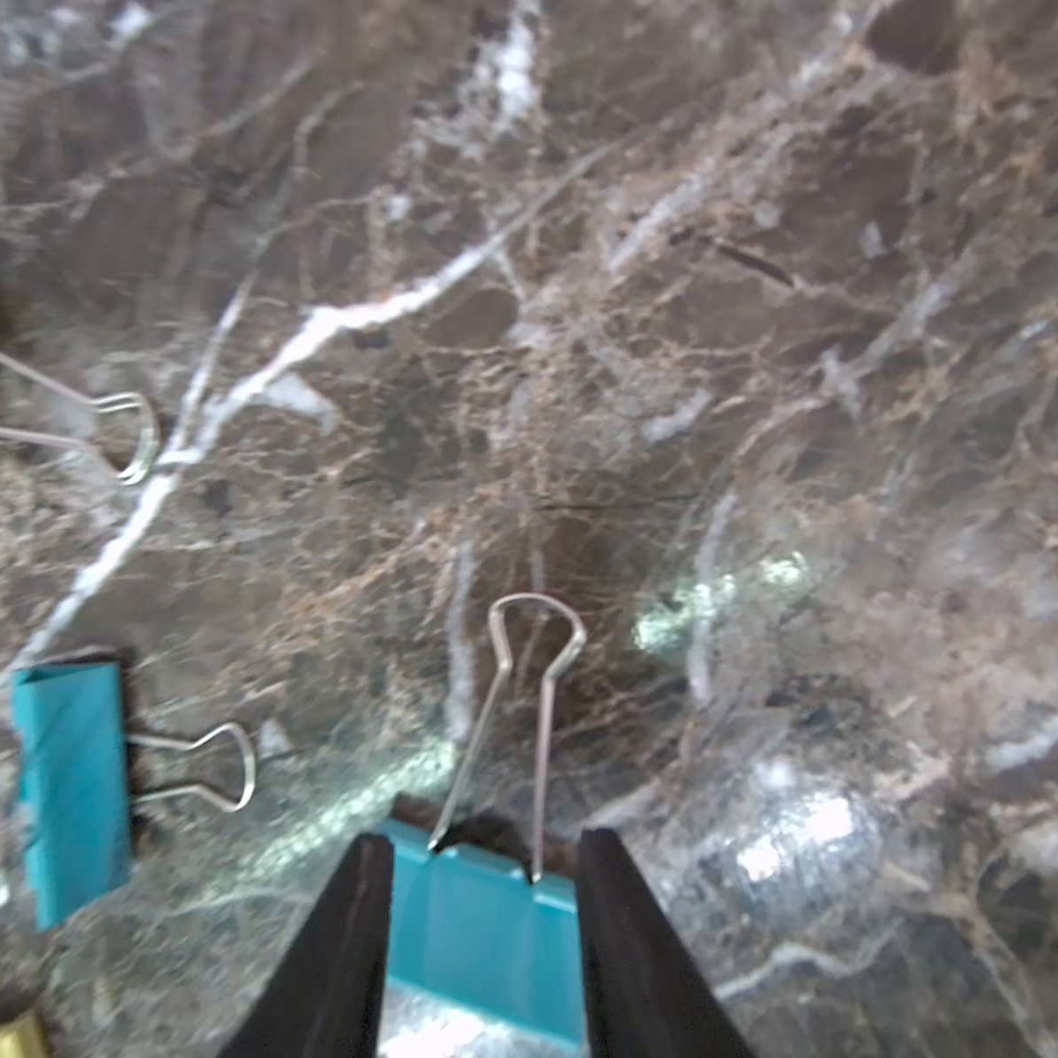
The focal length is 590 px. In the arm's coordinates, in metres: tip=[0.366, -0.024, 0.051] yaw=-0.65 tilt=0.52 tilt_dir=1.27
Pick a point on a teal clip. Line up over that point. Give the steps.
Teal clip: pixel (481, 927)
Where the gripper would land: (511, 775)
Gap right in the picture ≈ -0.005 m
Gap up in the picture ≈ -0.025 m
Picture right, in the arm's axes = (cos(yaw), sin(yaw)) = (cos(-0.65), sin(-0.65)) = (0.796, -0.605)
Picture up, in the arm's axes = (-sin(yaw), cos(yaw)) = (0.605, 0.796)
Move = gap right × picture right + gap up × picture up = -0.005 × (0.796, -0.605) + (-0.025) × (0.605, 0.796) = (-0.019, -0.017) m
New position = tip + move = (0.366, -0.024) + (-0.019, -0.017) = (0.347, -0.041) m
Length of the move = √((-0.019)² + (-0.017)²) = 0.025 m
Lined up to begin with (within 0.02 m)? 0.025 ≥ 0.02, so no
